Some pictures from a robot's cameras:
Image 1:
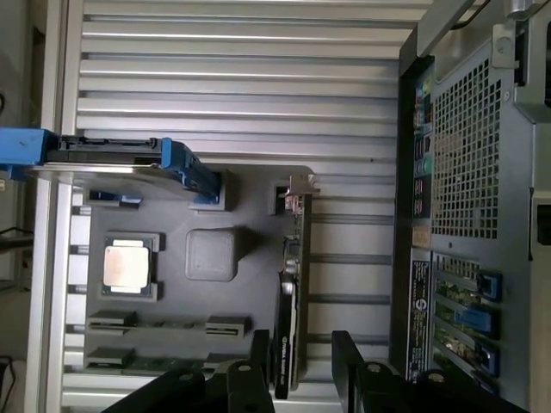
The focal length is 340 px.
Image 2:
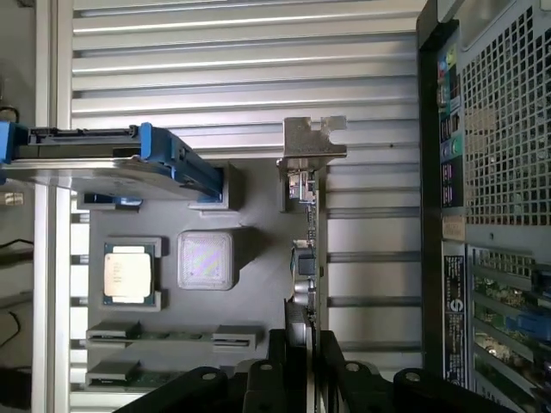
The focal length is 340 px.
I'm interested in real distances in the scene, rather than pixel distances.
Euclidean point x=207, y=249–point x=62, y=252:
23.4 cm
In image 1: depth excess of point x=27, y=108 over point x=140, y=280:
78.2 cm
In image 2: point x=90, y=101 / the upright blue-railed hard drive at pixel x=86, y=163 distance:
20.8 cm
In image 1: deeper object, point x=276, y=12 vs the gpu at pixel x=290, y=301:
point x=276, y=12
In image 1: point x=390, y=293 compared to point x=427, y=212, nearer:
point x=427, y=212
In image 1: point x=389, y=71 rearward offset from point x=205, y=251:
15.0 cm
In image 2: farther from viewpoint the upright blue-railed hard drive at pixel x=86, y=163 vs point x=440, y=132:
point x=440, y=132
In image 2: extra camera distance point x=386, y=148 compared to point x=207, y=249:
14.1 cm
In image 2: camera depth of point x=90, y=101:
32.7 cm
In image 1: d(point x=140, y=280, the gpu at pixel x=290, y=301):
15.0 cm
